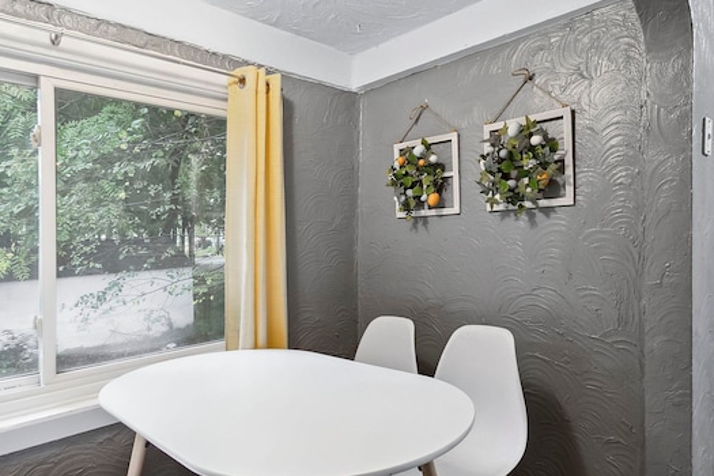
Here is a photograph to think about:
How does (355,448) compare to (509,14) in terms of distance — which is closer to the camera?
(355,448)

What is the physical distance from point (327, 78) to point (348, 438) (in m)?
2.01

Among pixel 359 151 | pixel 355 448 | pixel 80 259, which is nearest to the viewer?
pixel 355 448

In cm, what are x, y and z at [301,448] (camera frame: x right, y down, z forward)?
(-13, 49, 113)

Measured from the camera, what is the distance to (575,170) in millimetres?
1882

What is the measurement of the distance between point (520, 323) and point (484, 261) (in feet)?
1.03

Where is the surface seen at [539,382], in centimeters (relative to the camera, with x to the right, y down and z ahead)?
(77, 61, 202)

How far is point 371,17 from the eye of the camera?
230 cm

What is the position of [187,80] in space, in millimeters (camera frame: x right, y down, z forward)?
(-743, -690, 2162)

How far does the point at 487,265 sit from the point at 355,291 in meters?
0.88

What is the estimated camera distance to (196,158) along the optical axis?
91.4 inches

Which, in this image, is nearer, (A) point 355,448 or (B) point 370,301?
(A) point 355,448

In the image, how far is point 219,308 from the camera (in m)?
2.42

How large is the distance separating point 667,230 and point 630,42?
786 mm

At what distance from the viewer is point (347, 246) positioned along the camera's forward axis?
9.08 ft

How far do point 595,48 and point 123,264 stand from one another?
6.89 feet

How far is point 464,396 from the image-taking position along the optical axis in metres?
1.46

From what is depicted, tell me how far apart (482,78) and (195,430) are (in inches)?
72.5

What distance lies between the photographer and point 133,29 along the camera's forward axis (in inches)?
79.3

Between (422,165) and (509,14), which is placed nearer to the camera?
(509,14)

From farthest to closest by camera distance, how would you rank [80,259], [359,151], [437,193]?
[359,151], [437,193], [80,259]

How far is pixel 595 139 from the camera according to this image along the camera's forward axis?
1825 millimetres

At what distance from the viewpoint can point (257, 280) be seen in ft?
7.28
